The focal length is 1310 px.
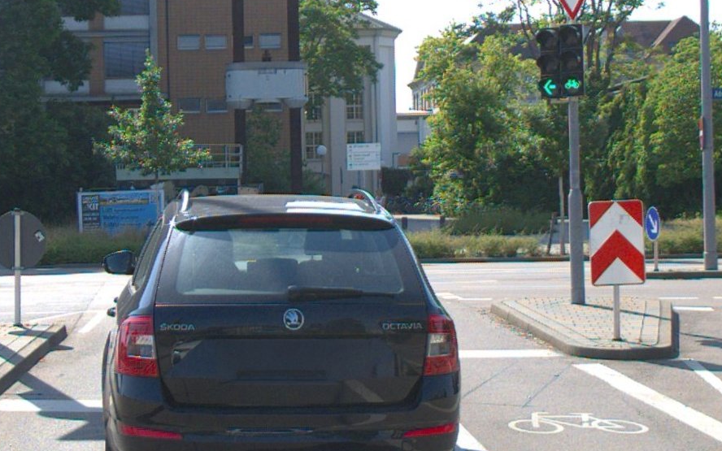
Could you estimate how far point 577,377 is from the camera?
10.9 m

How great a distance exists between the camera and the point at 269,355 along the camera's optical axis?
554 cm

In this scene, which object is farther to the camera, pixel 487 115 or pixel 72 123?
pixel 487 115

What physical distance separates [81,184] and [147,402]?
52.9 meters

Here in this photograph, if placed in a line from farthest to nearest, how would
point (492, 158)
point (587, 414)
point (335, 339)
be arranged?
point (492, 158) > point (587, 414) > point (335, 339)

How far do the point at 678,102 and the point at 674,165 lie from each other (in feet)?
7.30

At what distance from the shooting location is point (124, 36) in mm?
77002

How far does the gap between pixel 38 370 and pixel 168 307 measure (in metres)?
5.82

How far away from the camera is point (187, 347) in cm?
553

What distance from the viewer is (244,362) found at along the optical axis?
5.37 metres

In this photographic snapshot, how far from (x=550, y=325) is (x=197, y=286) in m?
8.71

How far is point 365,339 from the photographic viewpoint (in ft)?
18.3

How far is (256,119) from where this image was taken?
218 ft

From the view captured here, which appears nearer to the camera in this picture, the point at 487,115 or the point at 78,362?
the point at 78,362

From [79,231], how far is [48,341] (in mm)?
36481

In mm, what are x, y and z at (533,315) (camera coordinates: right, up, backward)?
(1876, -939, -14559)

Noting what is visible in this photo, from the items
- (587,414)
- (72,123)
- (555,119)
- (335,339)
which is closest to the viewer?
(335,339)

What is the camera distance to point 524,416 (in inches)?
353

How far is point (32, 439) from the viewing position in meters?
7.94

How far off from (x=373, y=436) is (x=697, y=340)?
835cm

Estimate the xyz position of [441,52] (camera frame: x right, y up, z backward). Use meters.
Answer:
(4.70, 9.77, -78.00)

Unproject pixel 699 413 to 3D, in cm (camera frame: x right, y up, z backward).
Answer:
(231, -122, -923)

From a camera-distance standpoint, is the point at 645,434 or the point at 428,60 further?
the point at 428,60
